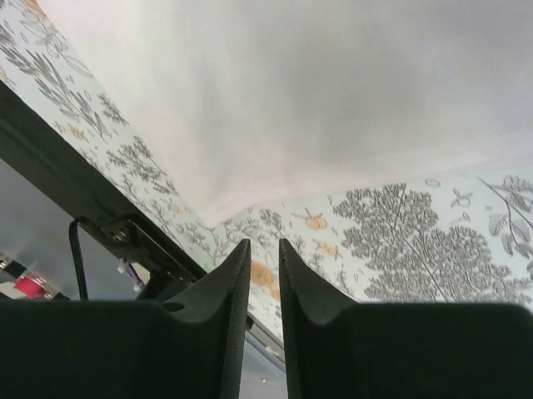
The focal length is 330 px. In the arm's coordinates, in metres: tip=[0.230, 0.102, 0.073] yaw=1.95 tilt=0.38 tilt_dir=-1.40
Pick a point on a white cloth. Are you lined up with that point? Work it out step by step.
White cloth: pixel (260, 100)
Spot straight below the gripper: (306, 160)
Offset right in the picture ≈ -0.028 m
Offset up in the picture ≈ 0.034 m
Picture right, in the arm's axes = (cos(yaw), sin(yaw)) = (cos(1.95), sin(1.95)) = (-0.370, 0.929)
Picture up, in the arm's axes = (-sin(yaw), cos(yaw)) = (-0.929, -0.370)
Move = offset right × picture right + offset up × picture up = -0.028 × (-0.370, 0.929) + 0.034 × (-0.929, -0.370) = (-0.021, -0.039) m
Target = tip + move = (0.230, 0.102) + (-0.021, -0.039) = (0.209, 0.063) m
Length of the move = √((-0.021)² + (-0.039)²) = 0.044 m
Lined up (within 0.02 m)? 0.044 ≥ 0.02, so no
